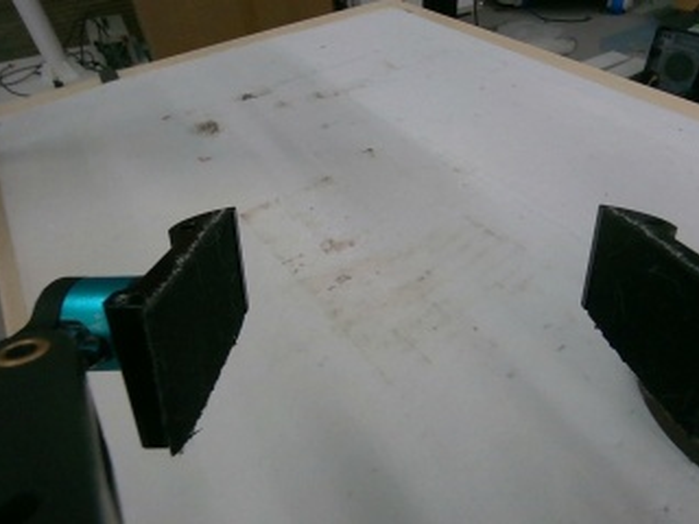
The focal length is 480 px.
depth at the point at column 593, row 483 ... 7 inches
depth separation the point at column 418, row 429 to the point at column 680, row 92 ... 45 inches
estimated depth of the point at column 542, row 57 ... 20 inches
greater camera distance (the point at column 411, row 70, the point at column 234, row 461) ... the point at column 411, row 70
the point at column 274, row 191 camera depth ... 14 inches
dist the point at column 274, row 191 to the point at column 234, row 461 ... 8 inches
